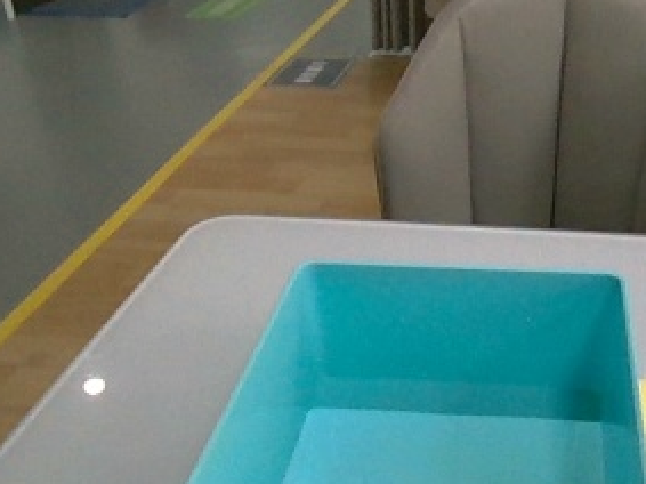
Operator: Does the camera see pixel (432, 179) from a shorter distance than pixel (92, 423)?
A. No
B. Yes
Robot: A
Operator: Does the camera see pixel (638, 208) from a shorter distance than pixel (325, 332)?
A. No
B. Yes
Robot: A
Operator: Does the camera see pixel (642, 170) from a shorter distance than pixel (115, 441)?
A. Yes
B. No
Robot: B
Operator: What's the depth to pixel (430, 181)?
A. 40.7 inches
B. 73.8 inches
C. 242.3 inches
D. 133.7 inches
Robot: A
